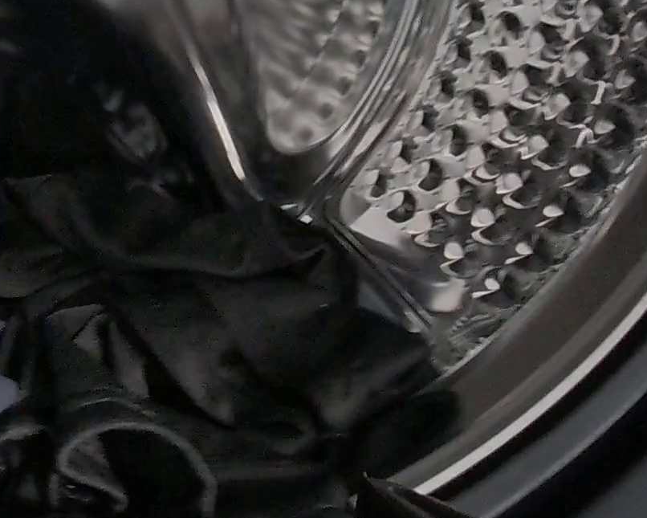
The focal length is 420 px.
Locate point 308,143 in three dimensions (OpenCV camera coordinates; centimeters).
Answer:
(-0.8, -7.9, 29.2)

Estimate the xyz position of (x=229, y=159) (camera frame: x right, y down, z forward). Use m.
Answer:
(-0.057, -0.064, 0.260)

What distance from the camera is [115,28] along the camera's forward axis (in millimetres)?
166

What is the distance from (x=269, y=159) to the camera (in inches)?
11.00

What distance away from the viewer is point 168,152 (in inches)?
9.57

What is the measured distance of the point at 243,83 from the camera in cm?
23.1

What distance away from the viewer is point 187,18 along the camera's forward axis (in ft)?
0.60

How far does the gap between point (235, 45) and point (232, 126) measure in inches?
1.99

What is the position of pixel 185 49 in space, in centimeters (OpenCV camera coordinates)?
(-6.3, -10.9, 19.5)

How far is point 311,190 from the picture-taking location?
0.31m

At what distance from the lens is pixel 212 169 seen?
10.15 inches

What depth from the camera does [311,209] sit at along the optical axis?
0.32 m

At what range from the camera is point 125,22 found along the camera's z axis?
0.550 ft
